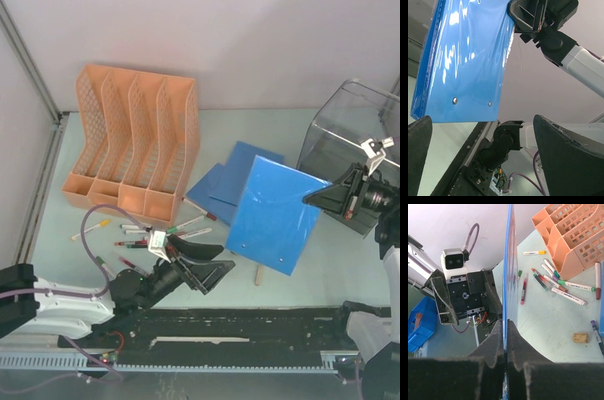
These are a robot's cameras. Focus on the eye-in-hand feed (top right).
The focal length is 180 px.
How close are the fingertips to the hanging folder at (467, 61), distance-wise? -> Approx. 8.0 centimeters
